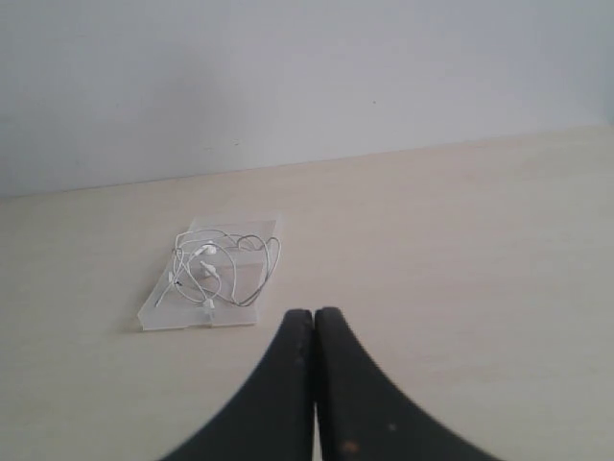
Operator: From the camera, how far is the spot at (543, 311)? No need to be exact.
Robot: ~39 centimetres.
Operator: Estimate the distance that separates the spot at (426, 262) and the spot at (543, 311). No need to be exact.
Robot: ~11 centimetres.
Operator: Can you tell how far the spot at (379, 93) is from the camera? No need to be exact.
Robot: ~64 centimetres.
Operator: Depth to the spot at (436, 88), please. No need to be exact.
Robot: ~64 centimetres.
